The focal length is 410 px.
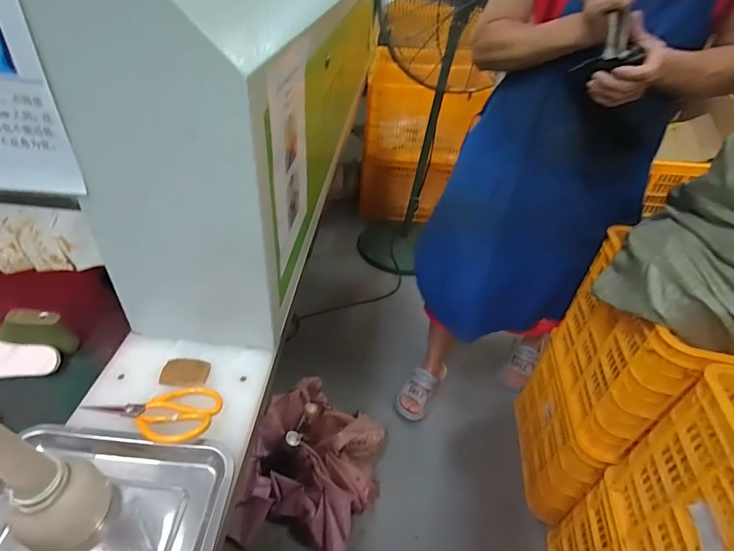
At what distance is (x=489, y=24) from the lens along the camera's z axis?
85.0 cm

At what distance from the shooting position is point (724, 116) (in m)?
1.459

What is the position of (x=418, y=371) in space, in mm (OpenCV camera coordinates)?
(178, 344, 1502)

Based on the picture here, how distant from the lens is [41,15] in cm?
37.5

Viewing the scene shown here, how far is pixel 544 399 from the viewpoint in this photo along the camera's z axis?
1.287 metres

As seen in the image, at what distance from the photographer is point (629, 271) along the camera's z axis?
87.9 centimetres

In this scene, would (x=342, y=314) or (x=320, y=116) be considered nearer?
(x=320, y=116)

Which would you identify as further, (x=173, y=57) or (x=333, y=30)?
(x=333, y=30)

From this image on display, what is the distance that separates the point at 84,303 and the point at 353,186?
191.8 cm

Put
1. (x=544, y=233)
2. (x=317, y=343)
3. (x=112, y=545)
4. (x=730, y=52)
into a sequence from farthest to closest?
(x=317, y=343) > (x=544, y=233) > (x=730, y=52) > (x=112, y=545)

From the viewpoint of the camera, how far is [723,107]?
4.818ft

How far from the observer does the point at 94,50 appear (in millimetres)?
422

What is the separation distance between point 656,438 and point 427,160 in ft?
4.609

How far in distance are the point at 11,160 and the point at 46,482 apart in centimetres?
37.0

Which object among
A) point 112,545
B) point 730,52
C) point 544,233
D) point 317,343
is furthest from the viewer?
point 317,343

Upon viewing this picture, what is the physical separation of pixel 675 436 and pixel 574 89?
2.163 feet

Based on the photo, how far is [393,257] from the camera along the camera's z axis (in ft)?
6.846

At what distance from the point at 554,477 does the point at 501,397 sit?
0.416 metres

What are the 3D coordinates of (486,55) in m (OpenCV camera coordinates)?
(0.243, -0.455, 0.878)

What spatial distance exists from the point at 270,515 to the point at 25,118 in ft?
3.643

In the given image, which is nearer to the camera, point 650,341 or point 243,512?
point 650,341

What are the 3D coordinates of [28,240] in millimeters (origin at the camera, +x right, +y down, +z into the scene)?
(-495, -50, 560)

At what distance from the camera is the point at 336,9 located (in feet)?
2.772
